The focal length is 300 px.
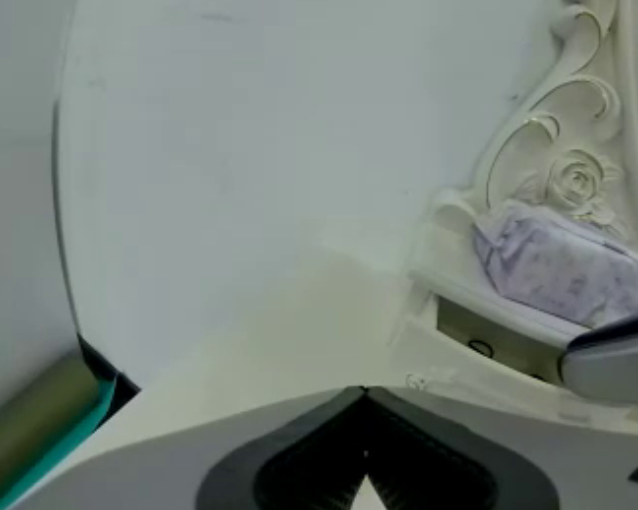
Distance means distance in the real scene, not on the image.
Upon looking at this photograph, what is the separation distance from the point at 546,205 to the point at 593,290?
104 mm

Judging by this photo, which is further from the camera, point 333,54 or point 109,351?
point 109,351

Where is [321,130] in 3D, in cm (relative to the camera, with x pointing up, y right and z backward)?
(14.8, 0.1, -33.8)

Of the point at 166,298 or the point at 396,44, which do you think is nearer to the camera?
the point at 396,44

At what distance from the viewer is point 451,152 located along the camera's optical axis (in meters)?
0.290

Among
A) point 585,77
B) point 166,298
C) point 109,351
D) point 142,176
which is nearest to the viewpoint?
point 585,77

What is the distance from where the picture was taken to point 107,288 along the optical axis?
0.645 meters

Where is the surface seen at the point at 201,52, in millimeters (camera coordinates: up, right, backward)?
(281, -172, -361)

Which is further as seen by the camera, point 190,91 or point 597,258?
point 190,91

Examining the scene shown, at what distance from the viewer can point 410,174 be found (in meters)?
0.316

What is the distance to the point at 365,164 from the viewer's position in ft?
1.090

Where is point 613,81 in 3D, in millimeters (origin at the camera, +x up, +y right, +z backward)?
(165, 271, -172)

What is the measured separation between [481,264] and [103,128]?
2.133 ft

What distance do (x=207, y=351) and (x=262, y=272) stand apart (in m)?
0.241

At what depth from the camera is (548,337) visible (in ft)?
0.537

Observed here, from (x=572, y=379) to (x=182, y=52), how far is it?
0.560m

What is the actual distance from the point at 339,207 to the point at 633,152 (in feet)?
1.078

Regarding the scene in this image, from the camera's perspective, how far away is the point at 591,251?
0.497 ft

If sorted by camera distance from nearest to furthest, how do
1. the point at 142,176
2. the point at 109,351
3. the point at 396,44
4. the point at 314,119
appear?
the point at 396,44, the point at 314,119, the point at 142,176, the point at 109,351

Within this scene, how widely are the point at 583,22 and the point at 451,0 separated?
13.6cm

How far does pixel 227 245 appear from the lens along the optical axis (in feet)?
1.476

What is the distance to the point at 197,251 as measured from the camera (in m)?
0.480

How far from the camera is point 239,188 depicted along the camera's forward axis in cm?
40.8
